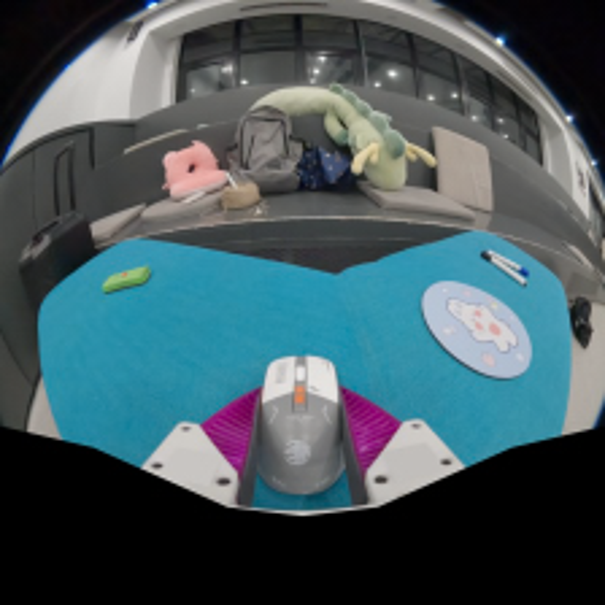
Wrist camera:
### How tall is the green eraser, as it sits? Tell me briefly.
Its top is 24 millimeters up.

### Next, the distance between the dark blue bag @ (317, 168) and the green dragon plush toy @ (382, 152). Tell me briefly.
It's about 306 millimeters.

